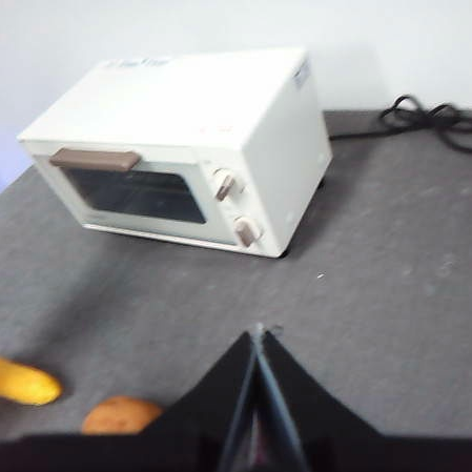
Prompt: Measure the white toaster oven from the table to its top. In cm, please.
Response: 20.5

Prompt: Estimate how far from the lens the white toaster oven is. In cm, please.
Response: 49.4

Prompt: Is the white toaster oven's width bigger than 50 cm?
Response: Nope

